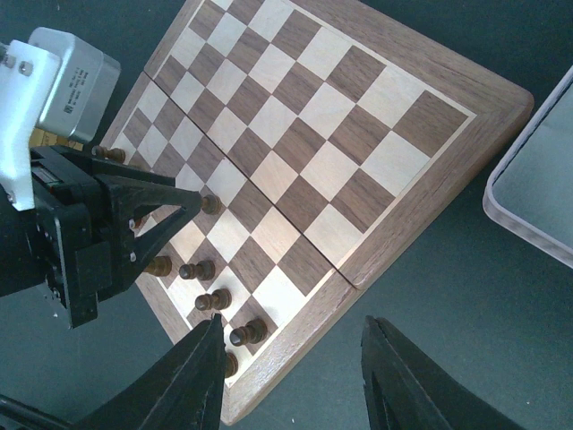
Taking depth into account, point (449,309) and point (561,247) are 0.076 m apart.
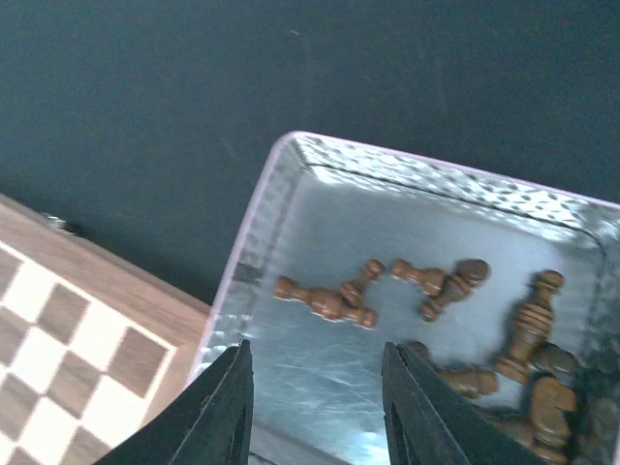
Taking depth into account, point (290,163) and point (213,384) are 0.156 m apart.
